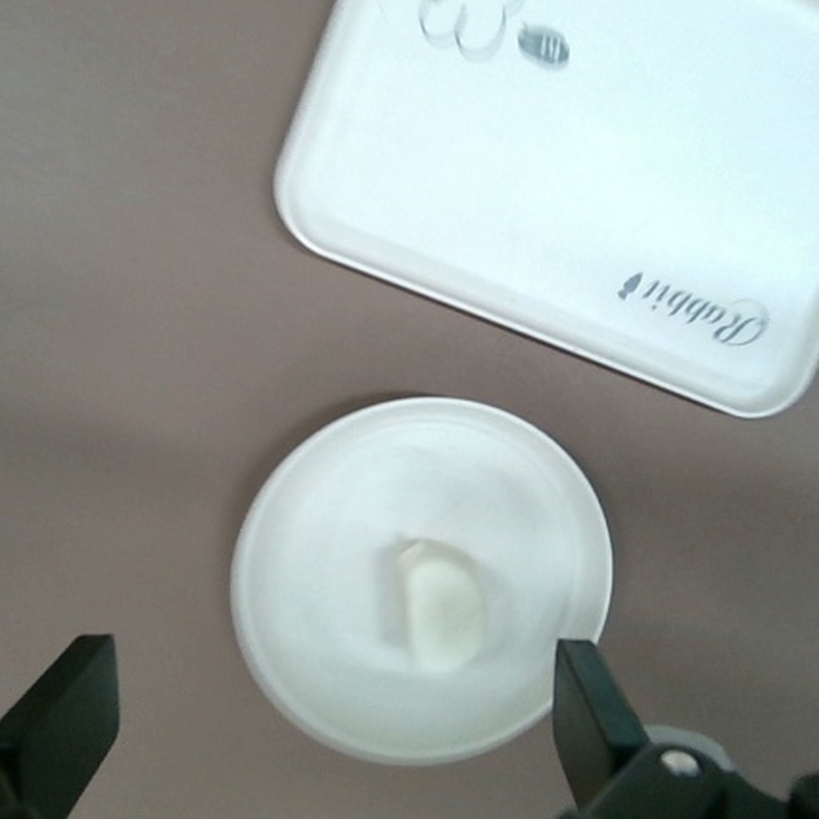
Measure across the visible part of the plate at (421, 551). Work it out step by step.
True size ≈ 20.1 cm
Edge pixels: (311, 735), (526, 422)
Apparent size = √((526 - 311)² + (735 - 422)²) = 380 px
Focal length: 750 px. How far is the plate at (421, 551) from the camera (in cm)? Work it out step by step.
Distance from the camera = focal length × true size / apparent size = 750 × 20.1 / 380 = 39.7 cm
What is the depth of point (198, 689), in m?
0.40
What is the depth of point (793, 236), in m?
0.40
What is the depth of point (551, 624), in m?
0.41
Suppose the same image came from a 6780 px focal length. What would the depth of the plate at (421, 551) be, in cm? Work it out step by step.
Distance from the camera = focal length × true size / apparent size = 6780 × 20.1 / 380 = 358.6 cm
